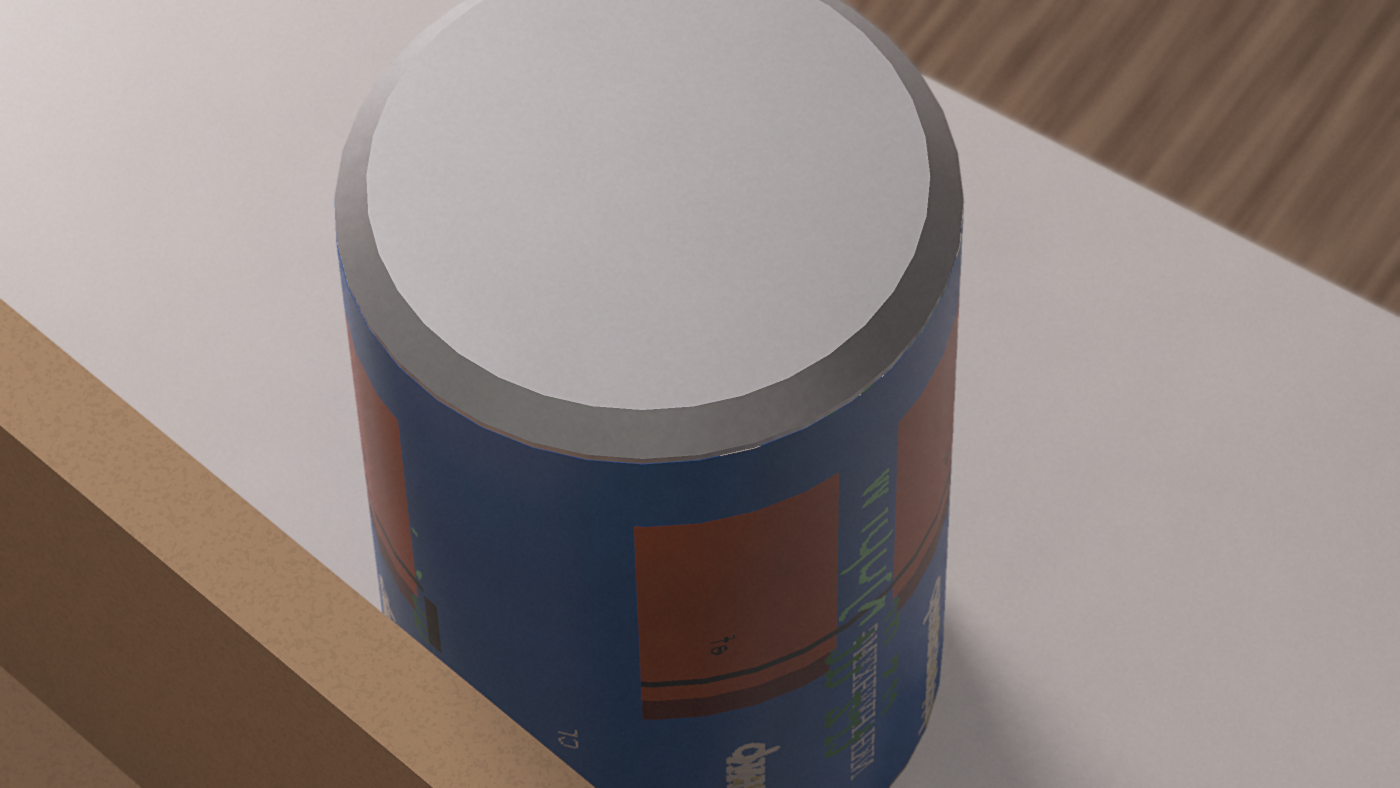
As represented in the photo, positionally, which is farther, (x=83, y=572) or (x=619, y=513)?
(x=83, y=572)

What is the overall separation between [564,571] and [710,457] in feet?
0.101

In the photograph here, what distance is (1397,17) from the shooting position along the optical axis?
1.535m

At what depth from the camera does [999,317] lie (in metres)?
0.728

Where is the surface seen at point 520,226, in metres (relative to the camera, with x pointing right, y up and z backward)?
(-0.021, 0.019, -0.602)

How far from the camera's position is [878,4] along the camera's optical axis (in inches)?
60.64

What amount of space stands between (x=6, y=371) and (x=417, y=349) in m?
0.065

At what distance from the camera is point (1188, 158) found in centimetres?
150.7

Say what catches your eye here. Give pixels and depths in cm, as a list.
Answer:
- can (663, 379): 59.0 cm

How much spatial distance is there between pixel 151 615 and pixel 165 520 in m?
0.018

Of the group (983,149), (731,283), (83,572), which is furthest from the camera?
(983,149)

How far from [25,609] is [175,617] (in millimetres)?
48

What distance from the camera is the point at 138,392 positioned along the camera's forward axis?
0.723 metres

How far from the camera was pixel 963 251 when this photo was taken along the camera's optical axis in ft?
2.408

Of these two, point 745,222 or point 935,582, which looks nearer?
point 745,222

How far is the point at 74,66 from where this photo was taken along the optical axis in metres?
0.755

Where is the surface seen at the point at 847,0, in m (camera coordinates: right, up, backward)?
(0.044, 0.117, -1.541)

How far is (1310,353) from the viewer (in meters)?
0.723
